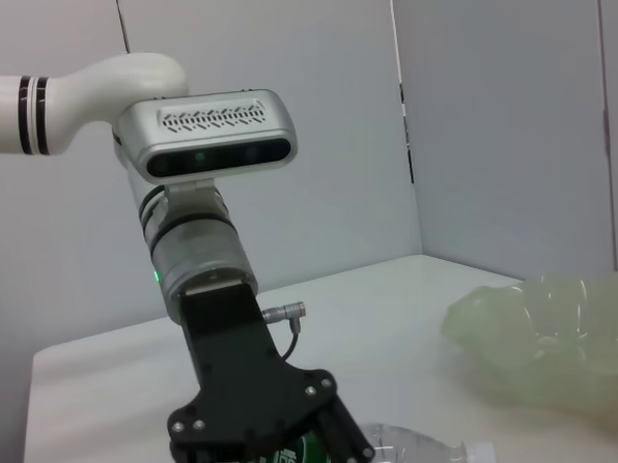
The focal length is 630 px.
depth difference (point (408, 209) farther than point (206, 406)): 28.6 in
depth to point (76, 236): 33.5 in
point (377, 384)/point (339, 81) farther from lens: point (339, 81)
